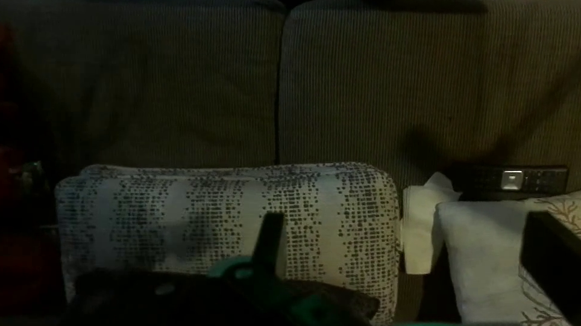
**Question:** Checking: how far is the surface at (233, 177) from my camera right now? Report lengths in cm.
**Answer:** 75.8

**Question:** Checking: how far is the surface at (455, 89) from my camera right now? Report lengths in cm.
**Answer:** 75.9

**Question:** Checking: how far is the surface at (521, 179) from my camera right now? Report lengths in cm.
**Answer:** 74.7

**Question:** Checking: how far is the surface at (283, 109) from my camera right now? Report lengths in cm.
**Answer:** 83.1

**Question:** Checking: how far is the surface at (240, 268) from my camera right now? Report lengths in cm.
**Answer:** 12.2

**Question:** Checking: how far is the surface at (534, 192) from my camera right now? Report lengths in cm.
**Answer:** 74.7

